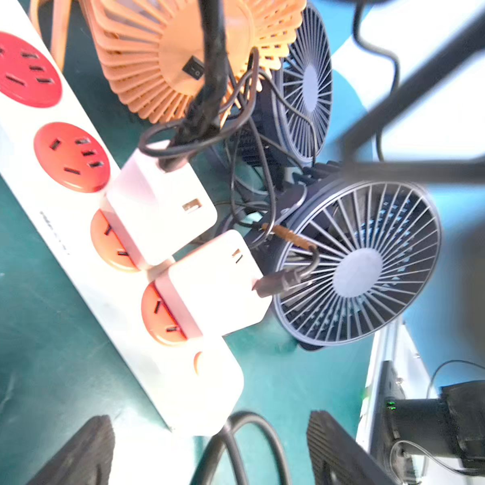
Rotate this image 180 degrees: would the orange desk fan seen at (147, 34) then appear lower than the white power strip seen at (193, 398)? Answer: Yes.
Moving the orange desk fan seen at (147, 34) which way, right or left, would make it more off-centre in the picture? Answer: Left.
